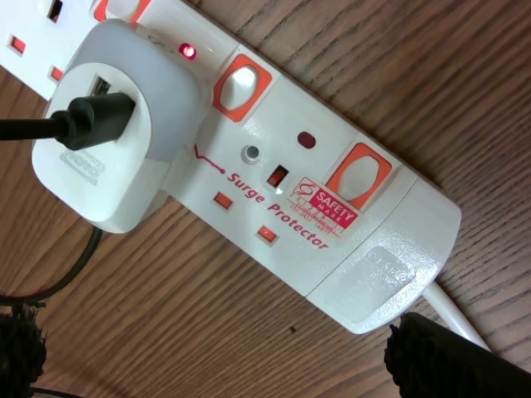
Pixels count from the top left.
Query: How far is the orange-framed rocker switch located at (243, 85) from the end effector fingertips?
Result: 8.4 cm away.
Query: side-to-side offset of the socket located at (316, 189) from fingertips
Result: From here, 3.4 cm to the right.
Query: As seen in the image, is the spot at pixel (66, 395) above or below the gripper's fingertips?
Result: The spot at pixel (66, 395) appears below the gripper's fingertips in the image.
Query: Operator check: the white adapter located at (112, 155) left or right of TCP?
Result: Looks like left.
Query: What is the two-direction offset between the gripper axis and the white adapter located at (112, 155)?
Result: The sideways and vertical offset from the gripper's axis to the white adapter located at (112, 155) is 3.4 cm to the left and 3.7 cm up.
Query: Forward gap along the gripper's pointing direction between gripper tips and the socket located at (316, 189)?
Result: I'd say 5.0 cm.
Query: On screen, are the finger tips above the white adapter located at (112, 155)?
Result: No.
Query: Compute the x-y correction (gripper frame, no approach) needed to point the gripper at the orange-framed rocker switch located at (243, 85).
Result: It's 0.7 cm to the right and 5.4 cm up in the gripper's frame.
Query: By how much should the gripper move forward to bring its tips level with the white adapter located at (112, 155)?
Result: About 3.4 cm along the axis.
